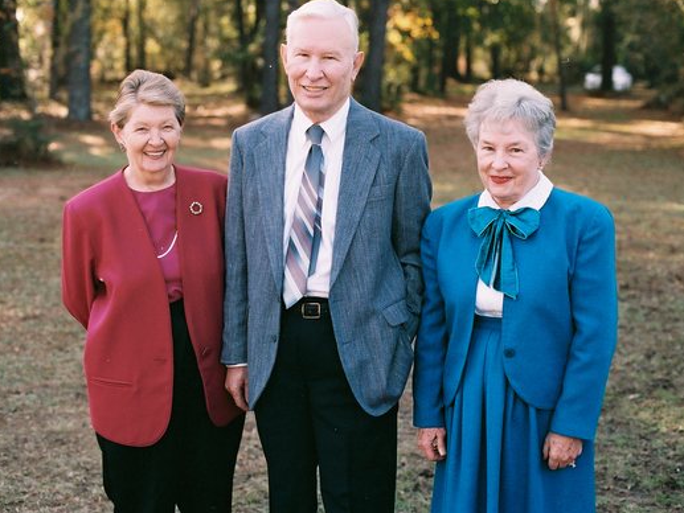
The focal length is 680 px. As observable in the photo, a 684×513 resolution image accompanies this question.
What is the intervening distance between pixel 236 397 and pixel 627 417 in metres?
3.00

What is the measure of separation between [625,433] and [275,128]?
10.1ft

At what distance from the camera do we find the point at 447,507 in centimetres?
248

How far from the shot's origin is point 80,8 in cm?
1684

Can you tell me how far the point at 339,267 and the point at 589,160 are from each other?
13.9m

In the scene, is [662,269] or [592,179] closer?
[662,269]

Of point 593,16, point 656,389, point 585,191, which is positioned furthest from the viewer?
point 593,16

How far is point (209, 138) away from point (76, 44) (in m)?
4.46

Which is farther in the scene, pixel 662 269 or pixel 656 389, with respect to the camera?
pixel 662 269

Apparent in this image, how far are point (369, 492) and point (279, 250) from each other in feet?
3.25

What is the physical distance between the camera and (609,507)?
358 cm

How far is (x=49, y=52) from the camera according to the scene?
15498mm

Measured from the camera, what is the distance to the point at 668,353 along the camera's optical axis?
5.45 metres

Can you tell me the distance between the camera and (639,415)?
4.53 m

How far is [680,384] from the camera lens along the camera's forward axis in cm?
496

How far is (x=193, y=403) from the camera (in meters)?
2.64

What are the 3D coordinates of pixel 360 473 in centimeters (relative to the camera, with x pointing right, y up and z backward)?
(7, -82, -260)

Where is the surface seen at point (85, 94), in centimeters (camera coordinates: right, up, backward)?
(-723, 457, -1908)

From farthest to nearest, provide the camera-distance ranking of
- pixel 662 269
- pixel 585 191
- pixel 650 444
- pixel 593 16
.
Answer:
pixel 593 16 → pixel 585 191 → pixel 662 269 → pixel 650 444

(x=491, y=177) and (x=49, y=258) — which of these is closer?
(x=491, y=177)

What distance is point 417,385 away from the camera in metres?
2.57

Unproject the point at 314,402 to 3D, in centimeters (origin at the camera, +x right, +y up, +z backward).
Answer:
(-11, -55, -258)

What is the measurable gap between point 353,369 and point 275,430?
41cm
